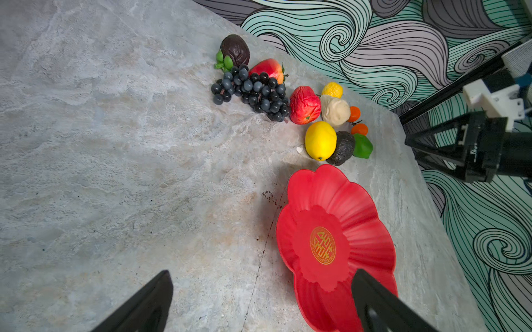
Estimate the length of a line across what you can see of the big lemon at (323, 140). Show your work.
True span ≈ 6.3 cm
Endpoints: (305, 140), (336, 140)
Apparent span = 336 − 305 = 31 px
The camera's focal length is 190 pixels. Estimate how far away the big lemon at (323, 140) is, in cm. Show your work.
Distance from the camera = focal length × true span ÷ apparent span = 190 × 6.3 ÷ 31 = 38.6 cm
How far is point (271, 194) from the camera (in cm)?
32.7
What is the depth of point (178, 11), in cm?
39.5
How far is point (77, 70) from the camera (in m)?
0.256
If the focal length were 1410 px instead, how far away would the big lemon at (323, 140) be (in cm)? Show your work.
Distance from the camera = focal length × true span ÷ apparent span = 1410 × 6.3 ÷ 31 = 286.5 cm
